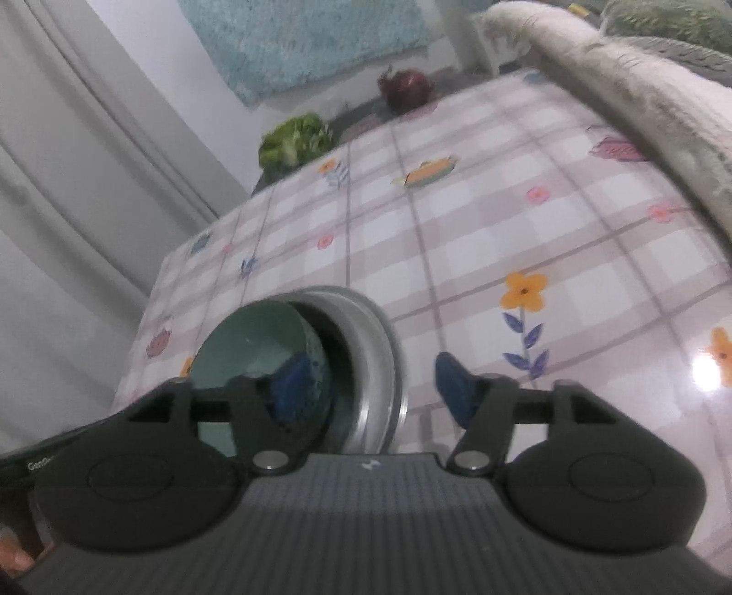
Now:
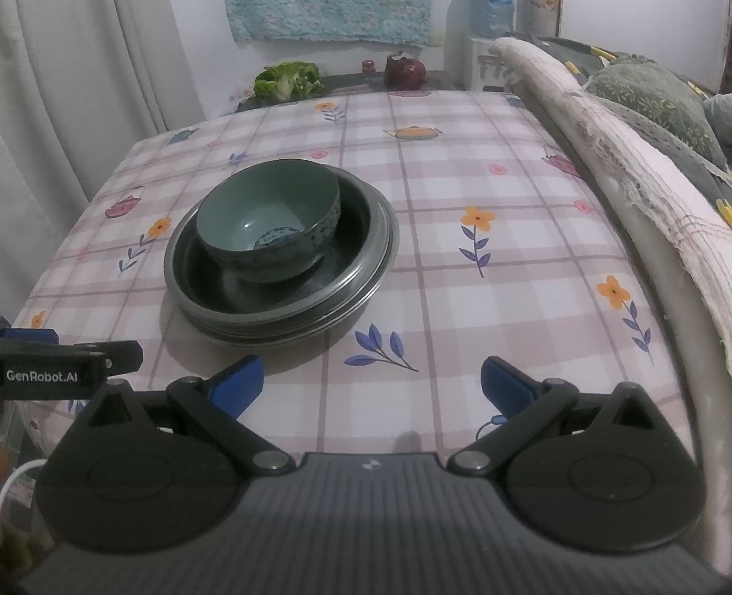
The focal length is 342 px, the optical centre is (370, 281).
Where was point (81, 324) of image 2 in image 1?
hidden
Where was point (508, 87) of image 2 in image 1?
[523, 60]
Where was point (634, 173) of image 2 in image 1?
[709, 137]
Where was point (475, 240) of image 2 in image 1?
[523, 333]
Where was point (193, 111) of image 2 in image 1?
[231, 190]
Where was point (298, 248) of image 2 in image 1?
hidden
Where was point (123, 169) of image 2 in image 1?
[156, 293]
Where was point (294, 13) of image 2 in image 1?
[289, 59]
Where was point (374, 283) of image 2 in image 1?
hidden
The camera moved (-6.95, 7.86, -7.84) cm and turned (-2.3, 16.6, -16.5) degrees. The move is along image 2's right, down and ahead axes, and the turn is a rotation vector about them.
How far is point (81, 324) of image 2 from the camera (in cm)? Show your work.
Same point in image 1: hidden, so can't triangulate
Depth by eye ≈ 27.1 cm
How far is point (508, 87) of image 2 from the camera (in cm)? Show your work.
Same point in image 1: (523, 60)
Lens distortion: too large to triangulate
Depth by eye ≈ 60.0 cm
